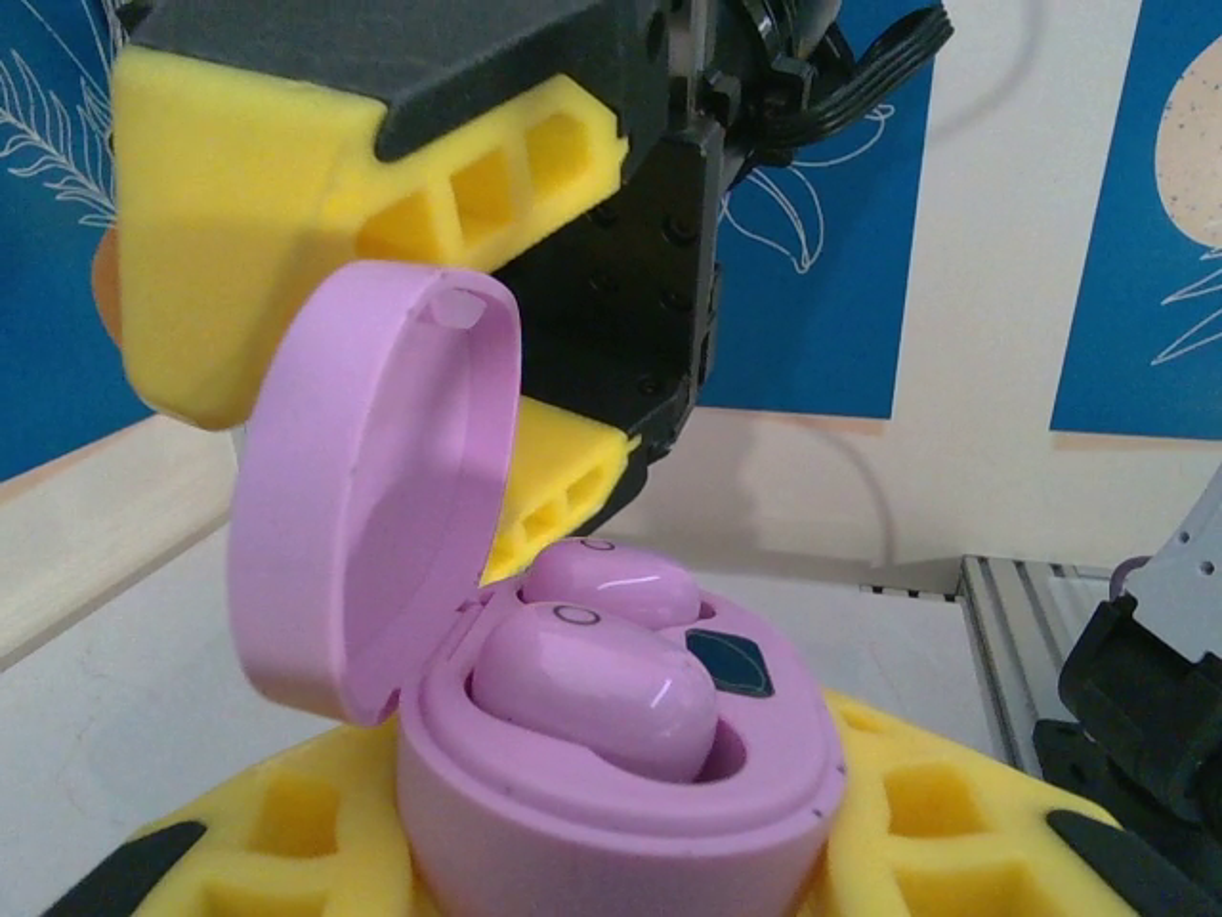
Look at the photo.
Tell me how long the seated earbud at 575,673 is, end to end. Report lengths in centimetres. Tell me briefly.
2.3 centimetres, roughly.
